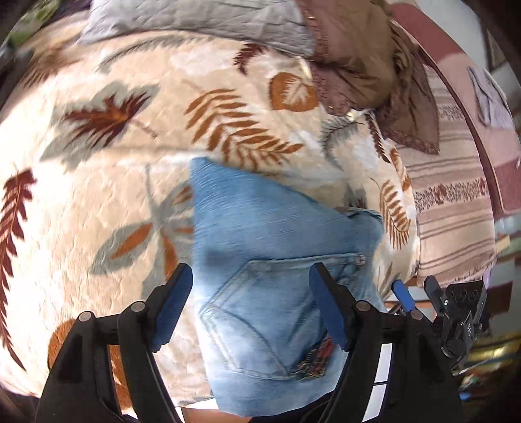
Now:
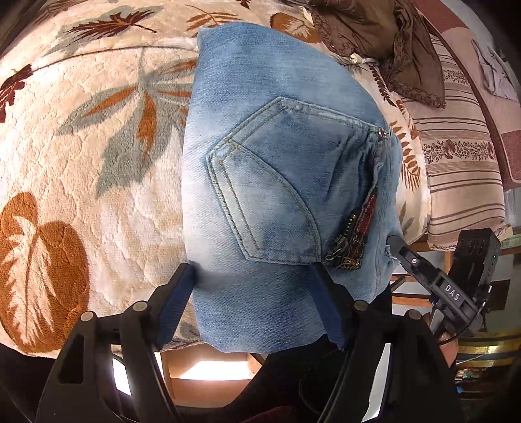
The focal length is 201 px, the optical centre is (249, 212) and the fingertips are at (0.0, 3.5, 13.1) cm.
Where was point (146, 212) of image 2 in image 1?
[183, 335]
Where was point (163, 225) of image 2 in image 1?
[197, 342]
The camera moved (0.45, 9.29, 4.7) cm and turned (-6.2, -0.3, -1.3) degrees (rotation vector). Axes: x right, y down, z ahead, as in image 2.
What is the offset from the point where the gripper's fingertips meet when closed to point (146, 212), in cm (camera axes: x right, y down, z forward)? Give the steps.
Same point in image 1: (183, 335)
Lens distortion: too large to triangulate
Depth ≈ 11.3 cm
Right of the camera ≈ -6.5 cm
Down from the camera ≈ 0.0 cm
From the fingertips = (right, down, depth) - fingertips = (-6.5, 0.0, 11.3) - (0.0, 3.5, 13.1) = (-6.5, -3.5, -1.8) cm
Would the fingertips close on that exact spot? no
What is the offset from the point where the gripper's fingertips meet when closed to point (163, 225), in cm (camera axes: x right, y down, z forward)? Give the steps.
Same point in image 1: (197, 342)
Lens distortion: too large to triangulate
Depth ≈ 11.7 cm
Right of the camera ≈ -5.4 cm
Down from the camera ≈ 0.8 cm
From the fingertips = (right, down, depth) - fingertips = (-5.4, 0.8, 11.7) - (0.0, 3.5, 13.1) = (-5.4, -2.7, -1.4) cm
Would the fingertips close on that exact spot? no
